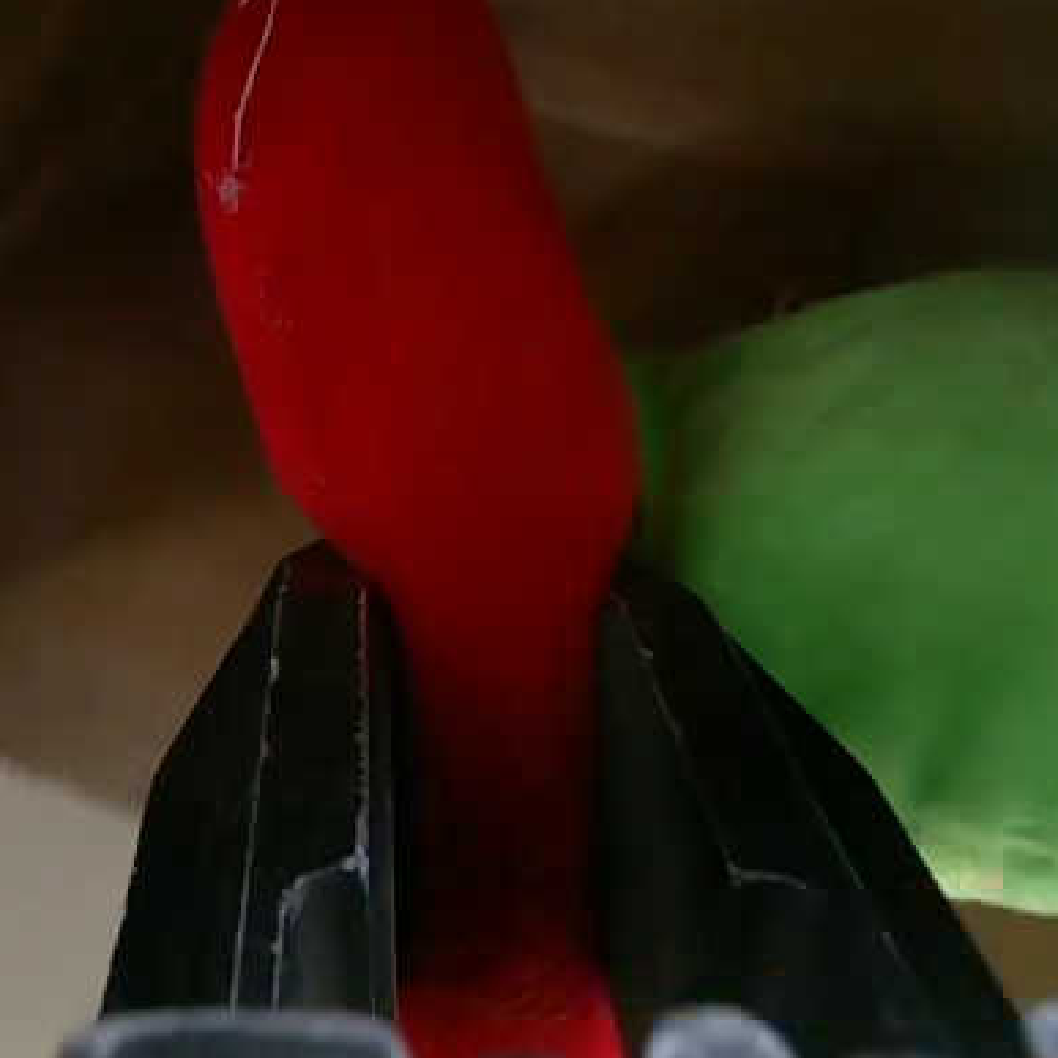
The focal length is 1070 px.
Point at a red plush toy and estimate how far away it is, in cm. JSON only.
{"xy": [430, 367], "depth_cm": 7.7}
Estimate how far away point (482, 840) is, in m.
0.077
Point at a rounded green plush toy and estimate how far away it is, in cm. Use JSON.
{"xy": [966, 498], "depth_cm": 8.8}
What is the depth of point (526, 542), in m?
0.076
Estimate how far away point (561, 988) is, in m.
0.077
